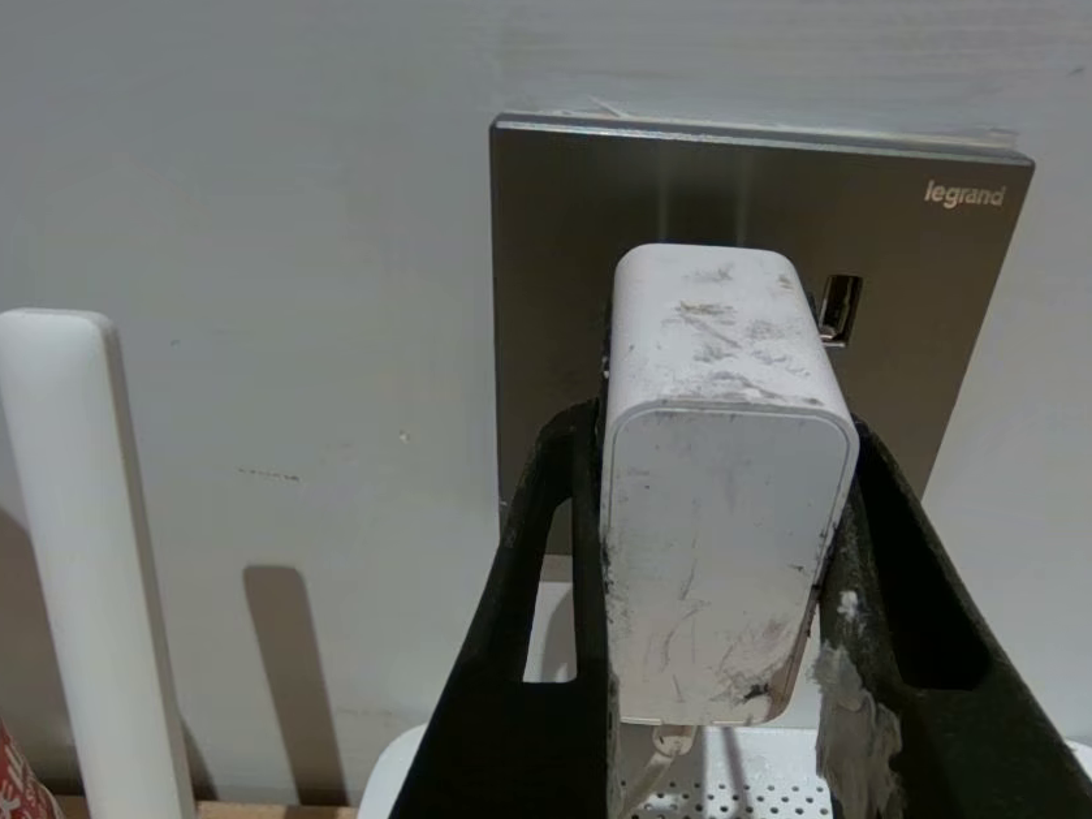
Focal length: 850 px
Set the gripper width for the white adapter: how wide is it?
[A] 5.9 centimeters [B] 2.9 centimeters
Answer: B
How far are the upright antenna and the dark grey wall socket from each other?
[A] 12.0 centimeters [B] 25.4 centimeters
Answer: A
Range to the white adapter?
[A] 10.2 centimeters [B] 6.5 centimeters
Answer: A
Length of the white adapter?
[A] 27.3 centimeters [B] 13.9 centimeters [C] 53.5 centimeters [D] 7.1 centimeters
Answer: D
